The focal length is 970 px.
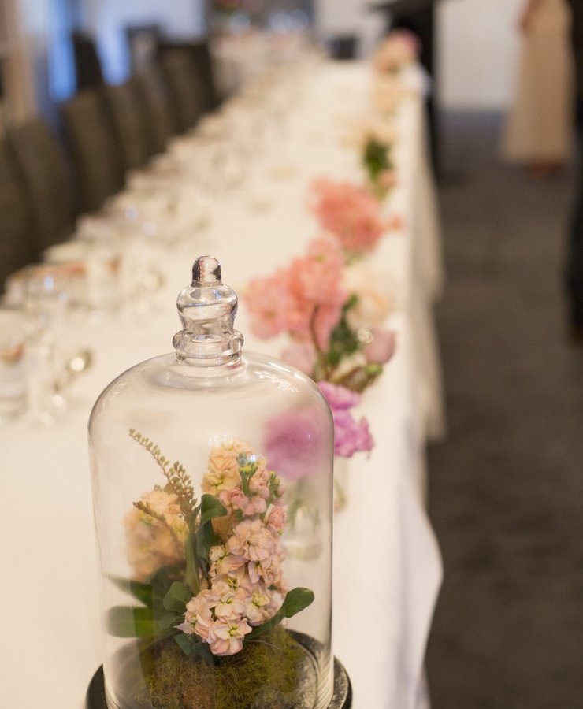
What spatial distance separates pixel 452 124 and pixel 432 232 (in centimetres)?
516

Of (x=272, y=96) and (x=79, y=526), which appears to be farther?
(x=272, y=96)

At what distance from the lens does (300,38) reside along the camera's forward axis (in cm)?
584

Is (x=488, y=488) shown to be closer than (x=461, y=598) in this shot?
No

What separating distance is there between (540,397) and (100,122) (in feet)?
6.18

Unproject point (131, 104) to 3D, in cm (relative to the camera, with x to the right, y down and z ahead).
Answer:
(-66, -103, 401)

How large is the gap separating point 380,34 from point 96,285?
328 inches

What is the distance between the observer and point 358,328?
4.33ft

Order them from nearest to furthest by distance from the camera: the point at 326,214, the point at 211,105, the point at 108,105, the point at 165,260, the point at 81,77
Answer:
1. the point at 326,214
2. the point at 165,260
3. the point at 108,105
4. the point at 211,105
5. the point at 81,77

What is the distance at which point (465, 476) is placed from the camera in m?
2.84

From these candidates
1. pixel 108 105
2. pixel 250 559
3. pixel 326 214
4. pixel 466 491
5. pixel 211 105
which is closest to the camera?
pixel 250 559

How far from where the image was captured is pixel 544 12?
23.3 feet

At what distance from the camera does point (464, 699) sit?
1.91 m

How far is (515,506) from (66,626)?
1.94 m

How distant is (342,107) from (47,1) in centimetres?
444

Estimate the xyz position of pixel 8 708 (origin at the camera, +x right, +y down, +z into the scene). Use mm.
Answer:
(-238, 298, 820)

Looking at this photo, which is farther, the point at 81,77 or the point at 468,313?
the point at 81,77

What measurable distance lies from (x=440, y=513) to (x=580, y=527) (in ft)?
1.20

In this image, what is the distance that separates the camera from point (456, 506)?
2672 millimetres

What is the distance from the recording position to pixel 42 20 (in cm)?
768

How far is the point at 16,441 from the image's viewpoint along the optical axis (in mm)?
1284

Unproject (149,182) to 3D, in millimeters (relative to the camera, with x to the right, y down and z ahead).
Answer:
(-381, -461, 2611)

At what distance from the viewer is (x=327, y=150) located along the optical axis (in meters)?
3.48
